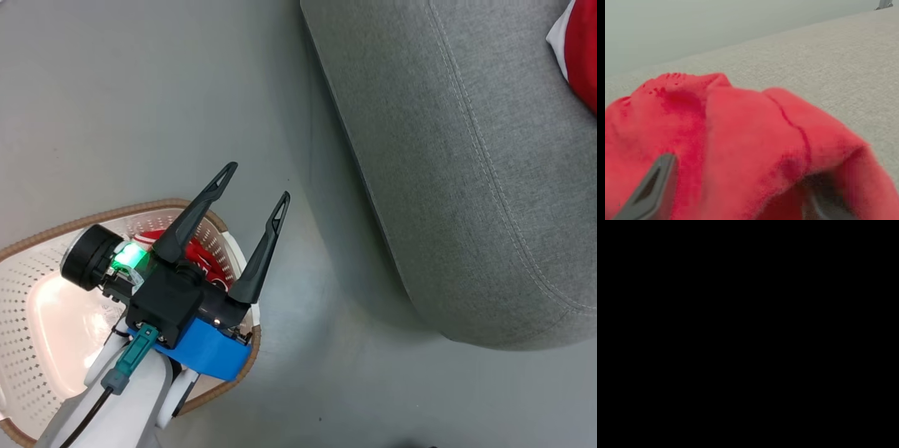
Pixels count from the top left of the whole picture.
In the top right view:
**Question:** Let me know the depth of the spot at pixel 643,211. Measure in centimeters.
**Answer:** 7.6

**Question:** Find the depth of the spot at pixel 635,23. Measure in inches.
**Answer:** 24.0

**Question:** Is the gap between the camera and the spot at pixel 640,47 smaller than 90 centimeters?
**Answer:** Yes

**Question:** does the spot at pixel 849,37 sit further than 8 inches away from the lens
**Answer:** Yes

